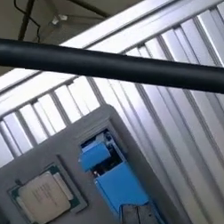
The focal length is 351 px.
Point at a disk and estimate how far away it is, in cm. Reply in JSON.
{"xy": [116, 184], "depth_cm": 18.9}
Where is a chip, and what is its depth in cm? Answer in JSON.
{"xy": [44, 196], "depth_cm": 33.2}
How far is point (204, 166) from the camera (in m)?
0.353
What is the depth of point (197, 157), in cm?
35.3
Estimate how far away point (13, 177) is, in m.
0.342
